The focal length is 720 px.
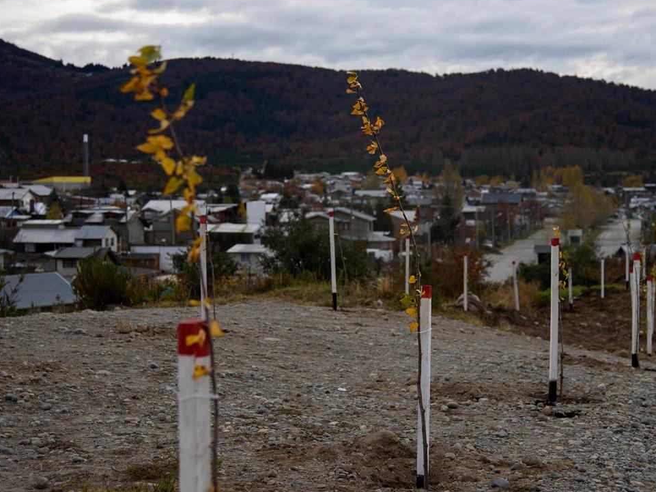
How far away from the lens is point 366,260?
16.6 m

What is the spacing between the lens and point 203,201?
8.82 feet

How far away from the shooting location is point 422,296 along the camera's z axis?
3.74m

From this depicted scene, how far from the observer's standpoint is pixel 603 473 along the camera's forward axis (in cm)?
404

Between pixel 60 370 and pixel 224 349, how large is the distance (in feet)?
5.64

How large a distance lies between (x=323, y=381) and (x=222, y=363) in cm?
94

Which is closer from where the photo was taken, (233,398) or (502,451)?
(502,451)

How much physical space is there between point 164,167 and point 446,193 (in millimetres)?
63128

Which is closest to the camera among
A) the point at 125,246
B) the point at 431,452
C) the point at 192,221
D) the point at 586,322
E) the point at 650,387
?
the point at 192,221

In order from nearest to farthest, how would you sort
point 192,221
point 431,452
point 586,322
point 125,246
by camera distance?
point 192,221
point 431,452
point 586,322
point 125,246

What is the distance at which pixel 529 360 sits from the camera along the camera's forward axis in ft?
27.2

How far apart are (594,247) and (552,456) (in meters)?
28.5

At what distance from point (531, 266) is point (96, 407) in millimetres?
24248

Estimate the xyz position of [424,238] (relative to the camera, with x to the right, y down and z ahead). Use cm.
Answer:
(623, -48, 4662)

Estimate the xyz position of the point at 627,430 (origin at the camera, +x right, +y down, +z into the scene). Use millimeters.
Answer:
(2142, 1317, 5116)

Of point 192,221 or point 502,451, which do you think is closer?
point 192,221

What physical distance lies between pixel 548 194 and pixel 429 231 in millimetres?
38760

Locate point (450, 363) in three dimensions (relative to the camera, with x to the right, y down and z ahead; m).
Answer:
(1.30, 1.25, 7.64)

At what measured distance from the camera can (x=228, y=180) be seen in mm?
74276

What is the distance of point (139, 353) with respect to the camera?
670 centimetres

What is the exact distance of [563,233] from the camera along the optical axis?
45232mm

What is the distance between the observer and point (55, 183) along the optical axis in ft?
246

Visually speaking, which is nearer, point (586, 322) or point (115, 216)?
point (586, 322)
